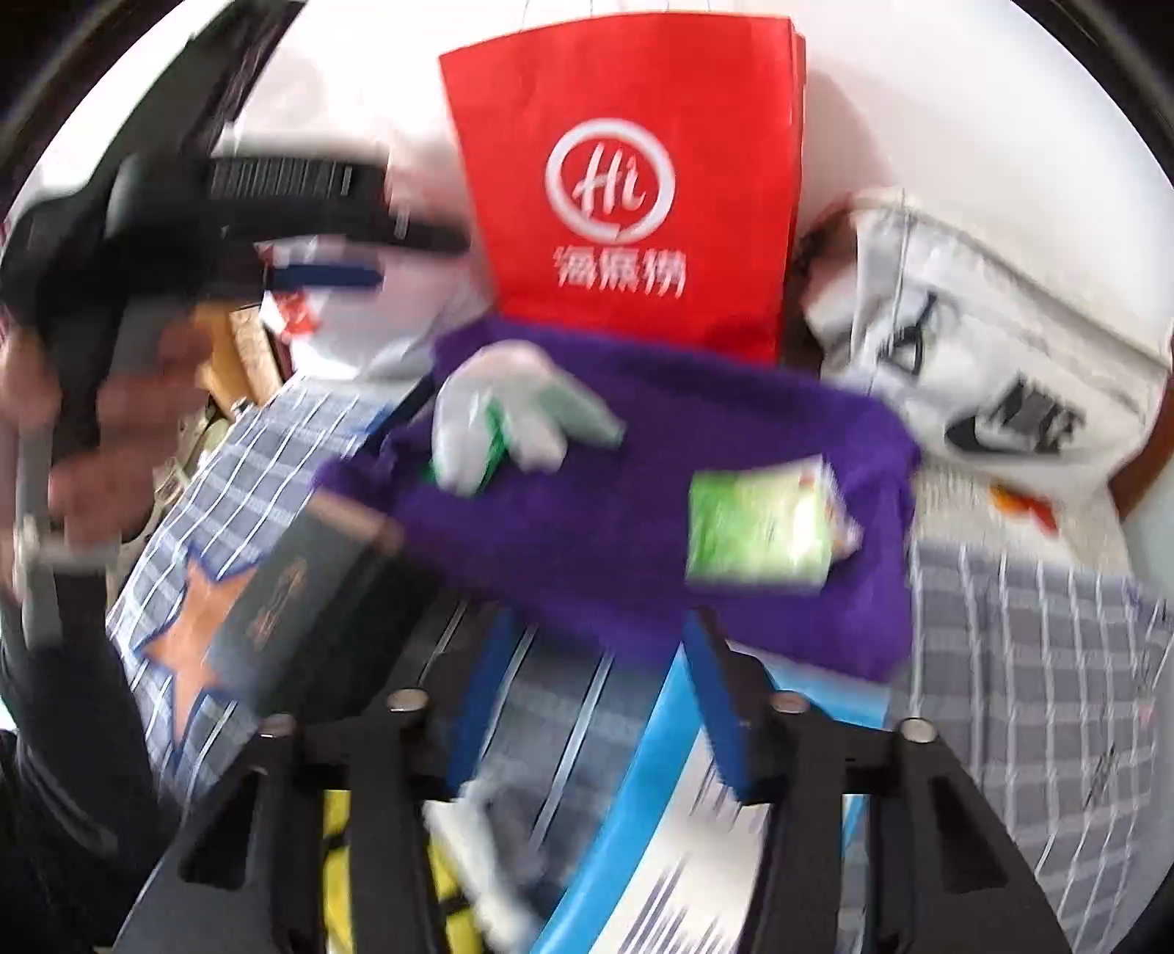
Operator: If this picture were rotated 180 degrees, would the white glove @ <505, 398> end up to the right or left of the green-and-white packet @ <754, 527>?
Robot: Right
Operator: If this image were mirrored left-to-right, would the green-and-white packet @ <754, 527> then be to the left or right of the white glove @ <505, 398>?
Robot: Left
